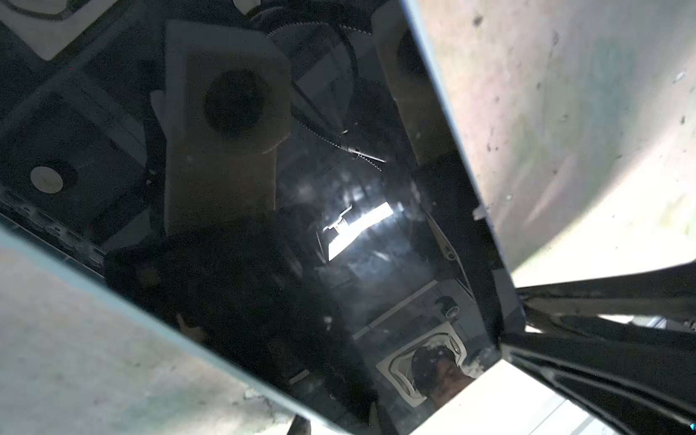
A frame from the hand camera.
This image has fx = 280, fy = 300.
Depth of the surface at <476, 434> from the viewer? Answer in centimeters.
15.4 centimeters
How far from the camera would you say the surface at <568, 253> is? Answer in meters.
0.128 meters
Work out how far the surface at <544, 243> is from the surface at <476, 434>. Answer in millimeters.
113 millimeters
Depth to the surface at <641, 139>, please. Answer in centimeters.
12.1 centimeters
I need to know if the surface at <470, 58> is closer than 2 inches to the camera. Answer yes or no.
No
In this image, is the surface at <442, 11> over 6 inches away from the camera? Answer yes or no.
No
